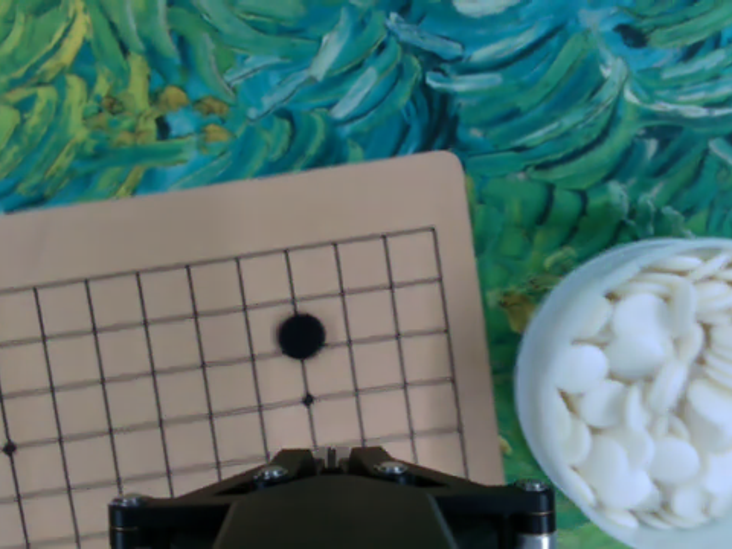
Report the depth value at point column 138, row 433. (Unit: m) Leave out the unit.
0.311
Report the depth value at point column 658, row 151. (Unit: m) Leave out the unit.
0.321
Report the depth value at point column 182, row 69. (Unit: m) Leave out the unit.
0.306
Report the depth value at point column 508, row 298. (Unit: m) Leave out the unit.
0.321
Report the depth value at point column 418, row 124. (Unit: m) Leave out the unit.
0.314
Report the depth value at point column 313, row 145. (Unit: m) Leave out the unit.
0.311
How far away from the viewer does point column 351, row 243 sit, in m? Leave out the unit.
0.314
